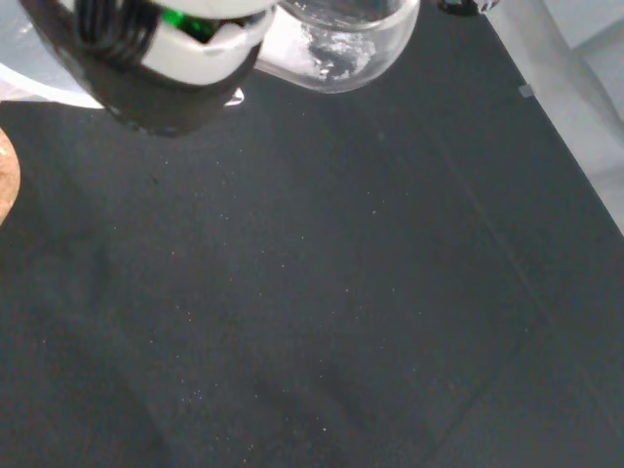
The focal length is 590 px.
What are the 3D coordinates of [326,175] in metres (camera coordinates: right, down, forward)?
(0.009, -0.047, 0.472)

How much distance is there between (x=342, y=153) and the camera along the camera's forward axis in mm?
499

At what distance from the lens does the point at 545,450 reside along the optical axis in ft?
1.657

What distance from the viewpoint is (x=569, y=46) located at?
1.063 m

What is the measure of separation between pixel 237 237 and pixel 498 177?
0.385m

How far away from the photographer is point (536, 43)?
1.080m

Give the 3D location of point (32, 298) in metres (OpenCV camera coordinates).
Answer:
(-0.135, 0.031, 0.288)

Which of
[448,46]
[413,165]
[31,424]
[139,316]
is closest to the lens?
[31,424]

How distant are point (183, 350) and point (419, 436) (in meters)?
0.187

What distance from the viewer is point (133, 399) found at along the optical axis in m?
0.299

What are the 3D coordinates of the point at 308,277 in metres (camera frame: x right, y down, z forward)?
(-0.004, 0.030, 0.412)

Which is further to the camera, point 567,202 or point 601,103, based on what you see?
point 601,103

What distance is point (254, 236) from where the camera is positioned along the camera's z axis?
1.301 feet

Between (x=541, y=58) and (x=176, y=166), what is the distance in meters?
0.907

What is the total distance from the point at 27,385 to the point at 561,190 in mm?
676

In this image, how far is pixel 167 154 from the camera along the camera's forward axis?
0.378m

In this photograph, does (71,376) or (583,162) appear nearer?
(71,376)

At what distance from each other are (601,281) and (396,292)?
0.382 meters

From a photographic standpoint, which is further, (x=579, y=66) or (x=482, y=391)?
(x=579, y=66)

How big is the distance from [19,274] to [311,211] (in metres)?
0.212

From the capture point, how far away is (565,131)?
112.2 centimetres

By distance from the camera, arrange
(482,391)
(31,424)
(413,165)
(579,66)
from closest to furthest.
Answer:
(31,424) < (482,391) < (413,165) < (579,66)

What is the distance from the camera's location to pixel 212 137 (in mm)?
409
